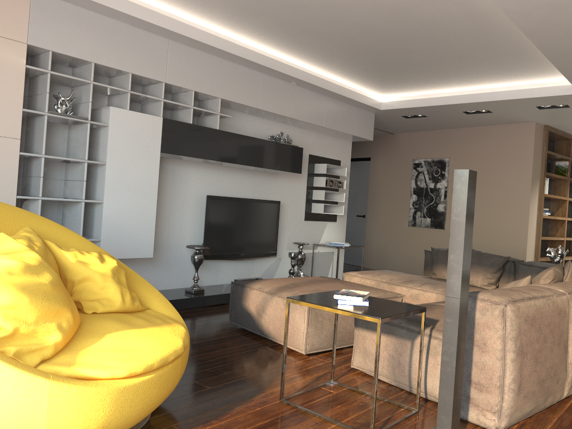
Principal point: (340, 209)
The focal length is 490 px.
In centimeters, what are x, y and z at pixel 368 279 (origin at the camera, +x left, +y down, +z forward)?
(-29, 71, 499)

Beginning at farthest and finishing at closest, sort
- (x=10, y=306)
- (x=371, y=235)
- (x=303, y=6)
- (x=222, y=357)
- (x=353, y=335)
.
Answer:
(x=371, y=235) > (x=303, y=6) > (x=353, y=335) > (x=222, y=357) > (x=10, y=306)

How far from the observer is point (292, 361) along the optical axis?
3.33m

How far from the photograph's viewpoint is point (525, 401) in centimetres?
249

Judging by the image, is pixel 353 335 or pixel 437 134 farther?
pixel 437 134

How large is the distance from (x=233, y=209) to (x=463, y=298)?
374cm

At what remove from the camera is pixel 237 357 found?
333 centimetres

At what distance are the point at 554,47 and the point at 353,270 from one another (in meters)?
5.55

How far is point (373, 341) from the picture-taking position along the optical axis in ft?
10.0

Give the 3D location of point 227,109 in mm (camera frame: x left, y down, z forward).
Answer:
(1266, -1132, 5539)

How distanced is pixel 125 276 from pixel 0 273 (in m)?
0.91

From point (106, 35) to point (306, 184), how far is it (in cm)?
319

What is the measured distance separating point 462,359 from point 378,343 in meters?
0.39

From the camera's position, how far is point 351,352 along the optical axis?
11.9 ft

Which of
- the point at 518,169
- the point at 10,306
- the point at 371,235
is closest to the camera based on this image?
the point at 10,306

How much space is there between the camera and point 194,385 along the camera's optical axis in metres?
2.77

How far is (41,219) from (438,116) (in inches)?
218

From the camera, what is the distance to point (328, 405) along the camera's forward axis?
8.61 feet

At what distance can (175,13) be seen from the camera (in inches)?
172

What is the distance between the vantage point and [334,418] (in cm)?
247

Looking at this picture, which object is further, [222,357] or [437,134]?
[437,134]

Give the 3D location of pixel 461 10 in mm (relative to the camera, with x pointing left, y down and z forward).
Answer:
(-964, -1573, 3890)

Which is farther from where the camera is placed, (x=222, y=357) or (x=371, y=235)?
(x=371, y=235)
